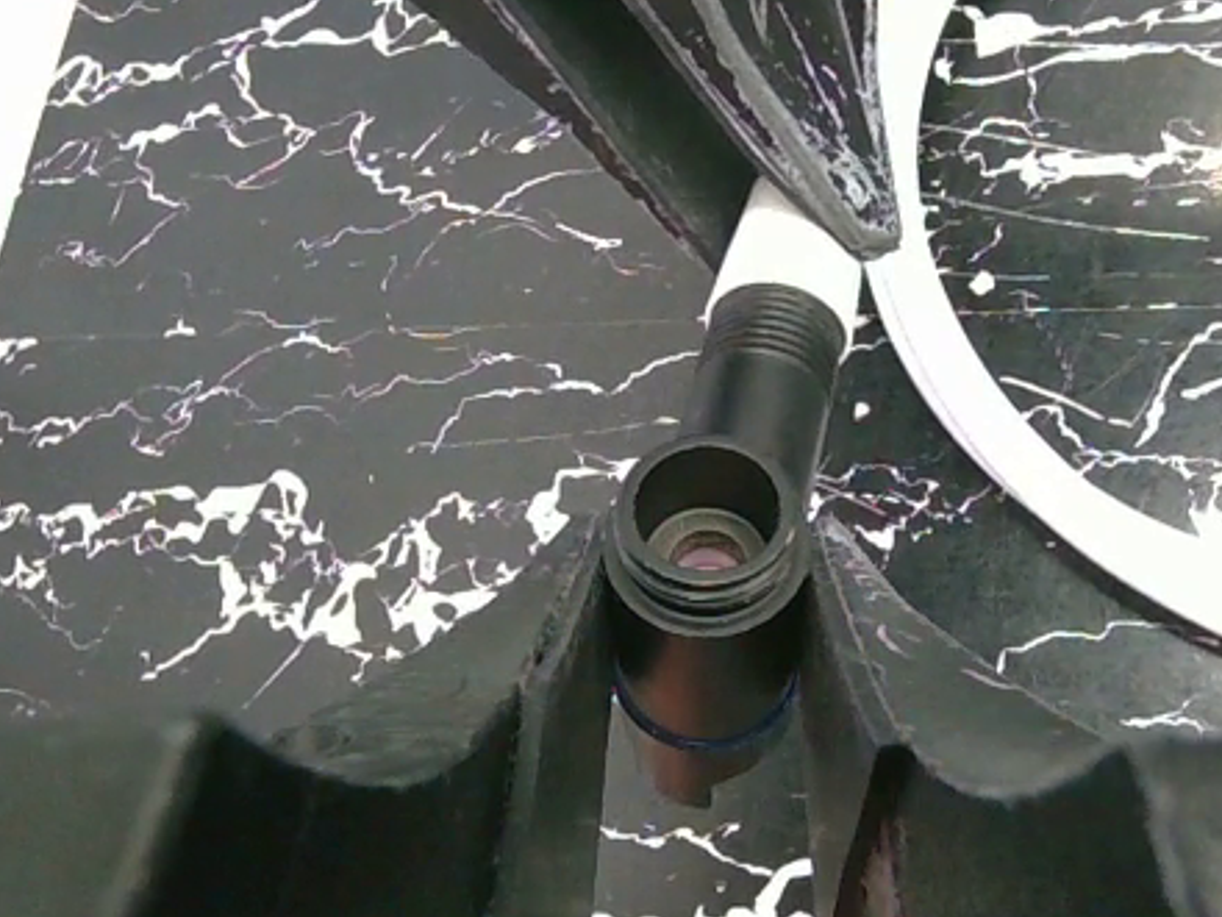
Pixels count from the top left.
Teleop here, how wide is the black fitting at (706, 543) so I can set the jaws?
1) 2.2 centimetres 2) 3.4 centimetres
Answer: 1)
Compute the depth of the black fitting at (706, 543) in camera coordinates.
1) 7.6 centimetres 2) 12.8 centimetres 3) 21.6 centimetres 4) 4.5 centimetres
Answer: 2)
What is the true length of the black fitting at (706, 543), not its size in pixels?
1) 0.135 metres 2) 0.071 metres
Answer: 2)
